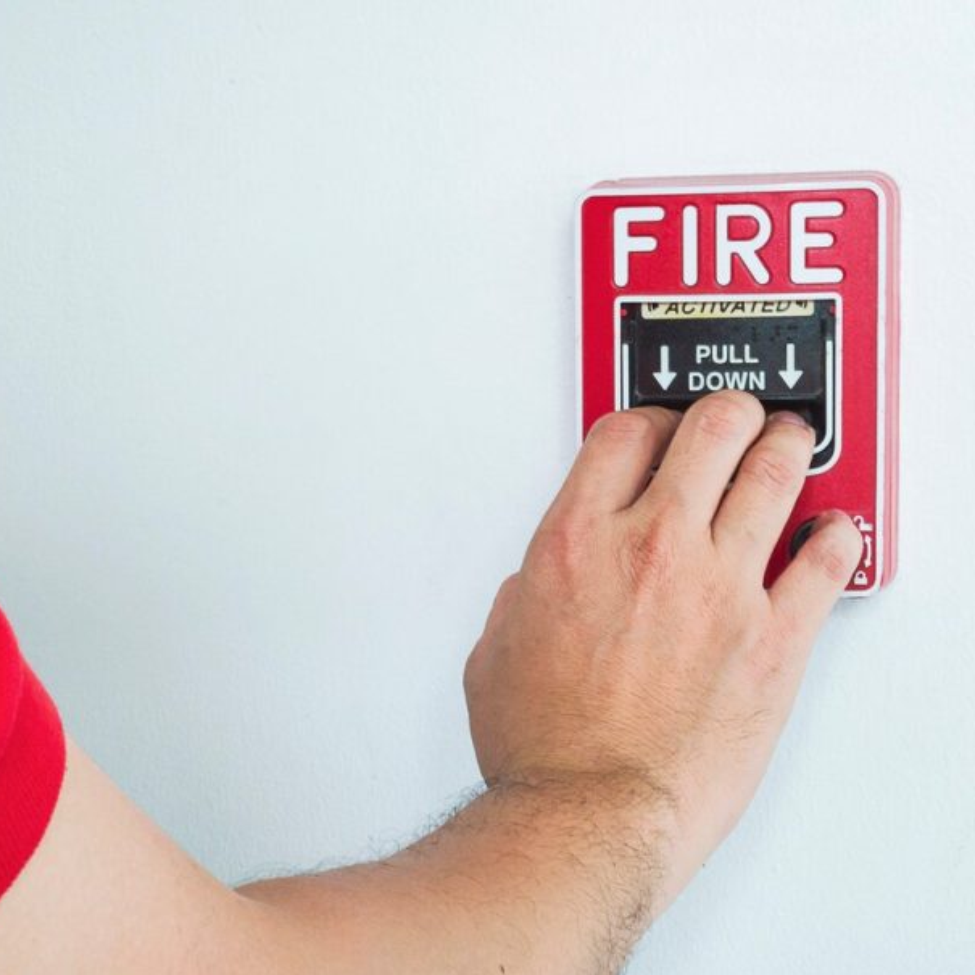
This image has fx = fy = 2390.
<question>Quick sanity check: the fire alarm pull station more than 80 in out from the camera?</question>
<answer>No</answer>
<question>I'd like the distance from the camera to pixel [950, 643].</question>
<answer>32.7 in</answer>
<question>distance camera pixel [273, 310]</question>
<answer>34.6 in</answer>
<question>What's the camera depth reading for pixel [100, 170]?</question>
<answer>35.1 in</answer>
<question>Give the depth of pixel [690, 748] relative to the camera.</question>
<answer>31.1 in</answer>
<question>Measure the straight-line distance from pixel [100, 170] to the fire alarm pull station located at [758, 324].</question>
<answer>9.7 in</answer>
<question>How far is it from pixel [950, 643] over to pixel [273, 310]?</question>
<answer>10.5 in</answer>
